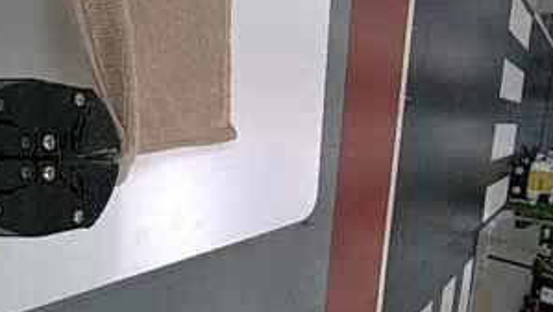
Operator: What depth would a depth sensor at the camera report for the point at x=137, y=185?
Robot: Roughly 1.3 feet.
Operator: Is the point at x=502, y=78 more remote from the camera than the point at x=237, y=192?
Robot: Yep.
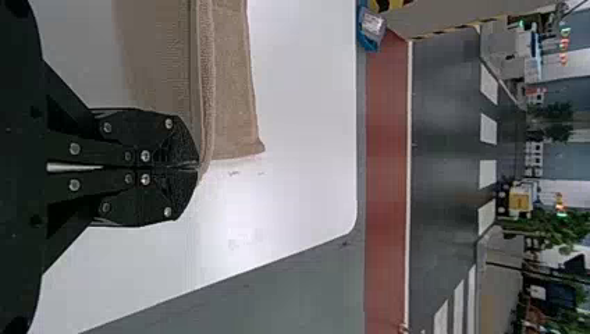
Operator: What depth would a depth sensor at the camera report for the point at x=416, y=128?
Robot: Roughly 10.4 feet.
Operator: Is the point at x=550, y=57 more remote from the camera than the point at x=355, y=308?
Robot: Yep.
